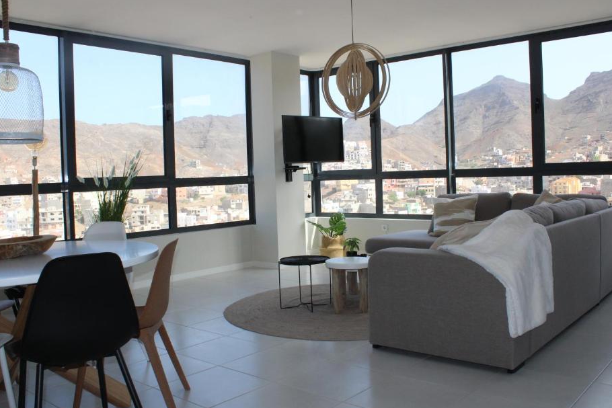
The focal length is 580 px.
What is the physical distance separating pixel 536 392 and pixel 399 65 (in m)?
5.27

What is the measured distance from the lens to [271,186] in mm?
7011

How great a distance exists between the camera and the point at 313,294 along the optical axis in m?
5.33

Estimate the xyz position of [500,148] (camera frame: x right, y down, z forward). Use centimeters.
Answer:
(222, -63, 660)

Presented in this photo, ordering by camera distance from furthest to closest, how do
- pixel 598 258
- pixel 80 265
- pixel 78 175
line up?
pixel 78 175 > pixel 598 258 > pixel 80 265

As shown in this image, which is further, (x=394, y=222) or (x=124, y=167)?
(x=394, y=222)

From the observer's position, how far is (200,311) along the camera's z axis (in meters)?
4.90

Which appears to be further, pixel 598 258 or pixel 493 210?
pixel 493 210

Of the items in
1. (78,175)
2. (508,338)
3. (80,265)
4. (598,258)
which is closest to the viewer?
(80,265)

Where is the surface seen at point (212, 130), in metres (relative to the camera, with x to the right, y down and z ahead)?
(-1.12, -0.87, 6.90)

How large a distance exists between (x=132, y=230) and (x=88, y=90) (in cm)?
148

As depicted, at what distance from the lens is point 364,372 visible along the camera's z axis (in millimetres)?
3273

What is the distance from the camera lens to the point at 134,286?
6.01 metres

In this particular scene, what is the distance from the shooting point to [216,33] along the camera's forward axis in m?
5.95

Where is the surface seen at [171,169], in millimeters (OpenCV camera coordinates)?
(-1488, -381, 6426)

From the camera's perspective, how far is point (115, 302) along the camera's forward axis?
231 cm

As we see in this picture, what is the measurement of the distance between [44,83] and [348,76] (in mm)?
2863

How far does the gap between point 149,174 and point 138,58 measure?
4.08 ft

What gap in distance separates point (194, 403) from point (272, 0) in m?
3.34

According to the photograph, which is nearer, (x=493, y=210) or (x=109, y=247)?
(x=109, y=247)

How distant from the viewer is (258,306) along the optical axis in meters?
4.94

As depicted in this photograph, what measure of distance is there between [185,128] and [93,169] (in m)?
1.27

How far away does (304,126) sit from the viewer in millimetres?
6967
